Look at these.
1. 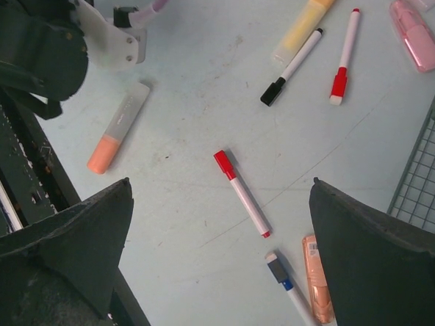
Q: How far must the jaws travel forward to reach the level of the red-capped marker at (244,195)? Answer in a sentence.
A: Looking down the gripper's axis, the fingertips are behind the red-capped marker at (244,195) by 9.5 cm.
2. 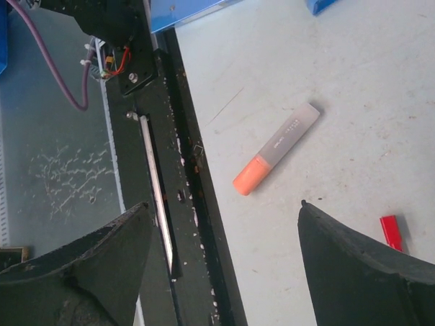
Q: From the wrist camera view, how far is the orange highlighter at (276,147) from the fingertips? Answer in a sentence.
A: Right now, the orange highlighter at (276,147) is 18.7 cm from the gripper tips.
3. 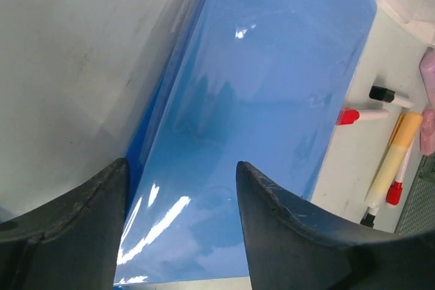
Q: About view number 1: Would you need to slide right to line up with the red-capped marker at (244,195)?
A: Yes
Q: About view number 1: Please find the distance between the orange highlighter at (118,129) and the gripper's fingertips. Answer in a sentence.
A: The distance separating the orange highlighter at (118,129) from the fingertips is 25.6 cm.
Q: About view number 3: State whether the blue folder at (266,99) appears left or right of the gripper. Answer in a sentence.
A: Compared with the jaws, the blue folder at (266,99) is off to the right.
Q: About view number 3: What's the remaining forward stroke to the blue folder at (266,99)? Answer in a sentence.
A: Measured along the approach axis, the fingertips are short of the blue folder at (266,99) by 6.2 cm.
